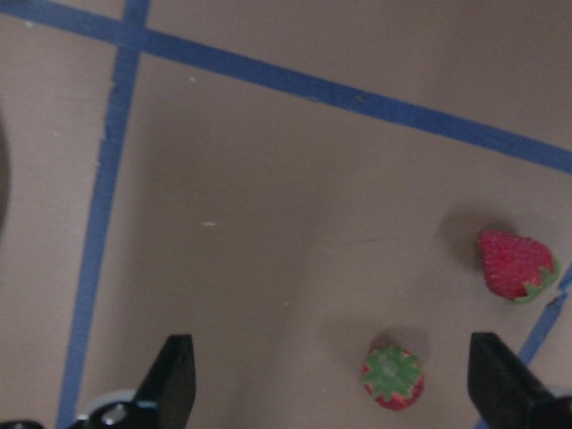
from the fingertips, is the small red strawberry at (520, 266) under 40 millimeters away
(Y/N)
N
